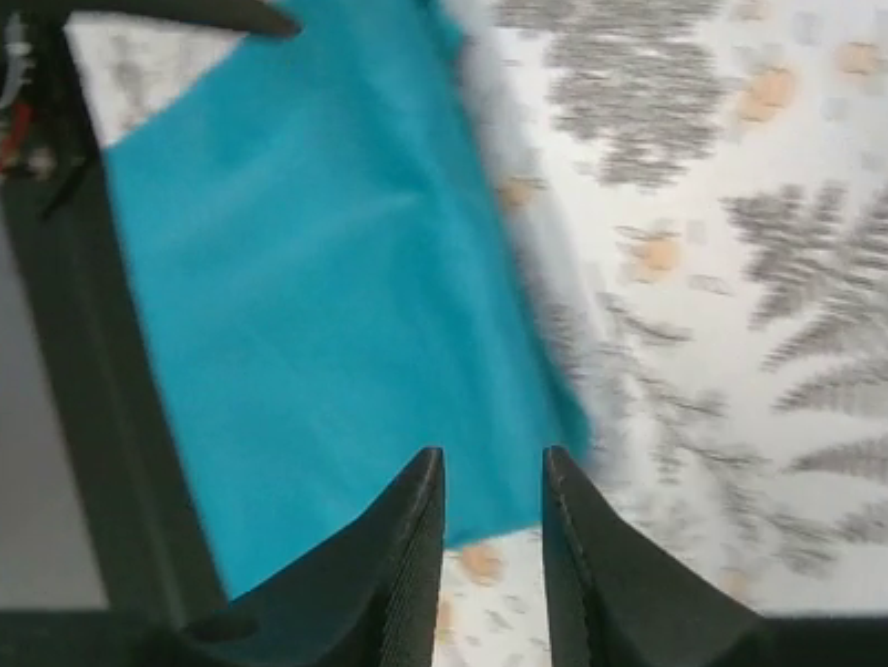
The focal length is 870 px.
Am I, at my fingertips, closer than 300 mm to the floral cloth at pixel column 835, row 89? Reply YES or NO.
YES
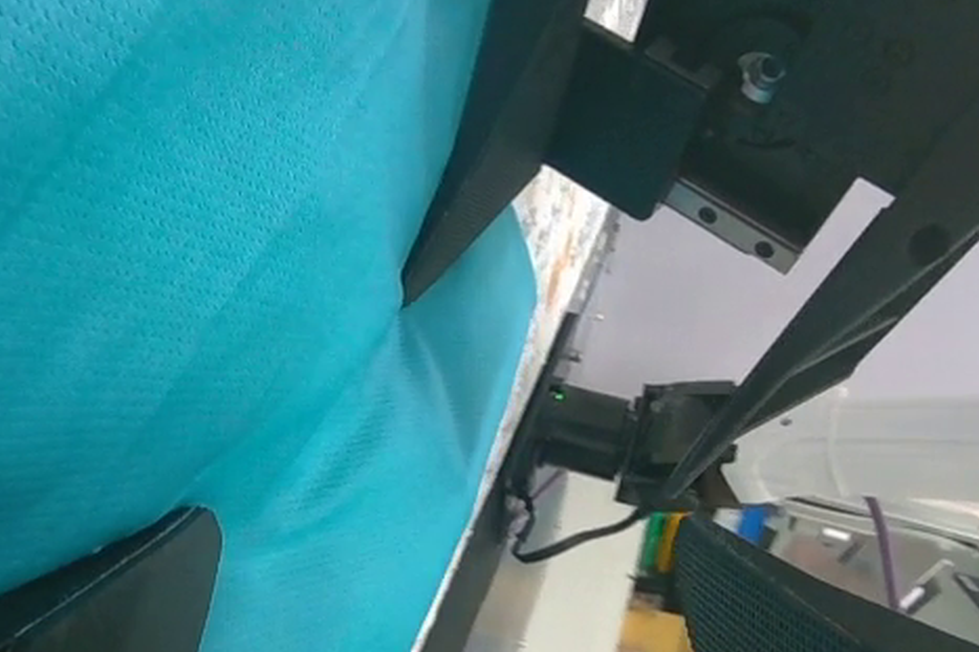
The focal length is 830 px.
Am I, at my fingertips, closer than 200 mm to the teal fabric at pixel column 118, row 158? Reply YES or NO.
YES
